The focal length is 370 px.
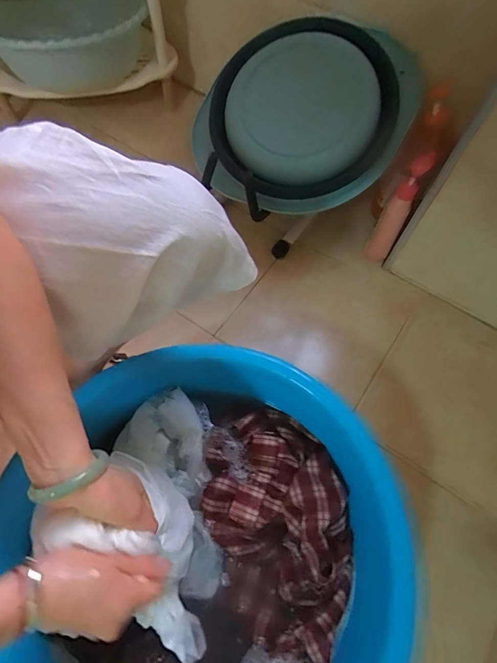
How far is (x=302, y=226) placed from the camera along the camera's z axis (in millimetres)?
818

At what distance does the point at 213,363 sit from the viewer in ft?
1.77

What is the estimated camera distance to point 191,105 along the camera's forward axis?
1.01 meters

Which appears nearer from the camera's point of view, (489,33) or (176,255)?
(176,255)

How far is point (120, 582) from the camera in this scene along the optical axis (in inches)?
12.45

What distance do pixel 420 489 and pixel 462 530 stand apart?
0.257ft

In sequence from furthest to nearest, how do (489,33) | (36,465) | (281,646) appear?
(489,33), (281,646), (36,465)

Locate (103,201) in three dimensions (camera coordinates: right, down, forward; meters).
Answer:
(-0.119, -0.107, 0.303)

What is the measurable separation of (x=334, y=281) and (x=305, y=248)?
100 millimetres

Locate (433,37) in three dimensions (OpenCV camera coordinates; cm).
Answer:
(31.5, -50.1, 62.6)

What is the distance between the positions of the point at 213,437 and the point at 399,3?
69.9 cm

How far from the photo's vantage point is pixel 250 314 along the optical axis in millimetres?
754

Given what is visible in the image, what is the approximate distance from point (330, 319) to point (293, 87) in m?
0.43

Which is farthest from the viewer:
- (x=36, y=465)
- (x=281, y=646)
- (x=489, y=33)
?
(x=489, y=33)

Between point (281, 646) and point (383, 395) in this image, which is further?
point (383, 395)

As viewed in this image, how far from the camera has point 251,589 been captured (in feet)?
1.64

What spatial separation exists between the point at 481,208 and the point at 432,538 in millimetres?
538

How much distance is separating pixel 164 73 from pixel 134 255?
0.81 meters

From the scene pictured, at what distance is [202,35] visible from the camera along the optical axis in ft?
3.33

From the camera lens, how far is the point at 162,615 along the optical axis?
439 mm

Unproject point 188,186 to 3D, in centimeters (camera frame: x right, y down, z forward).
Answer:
(-5.2, -12.6, 32.1)

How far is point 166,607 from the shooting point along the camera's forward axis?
44.4cm

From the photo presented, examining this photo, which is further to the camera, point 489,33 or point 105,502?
point 489,33
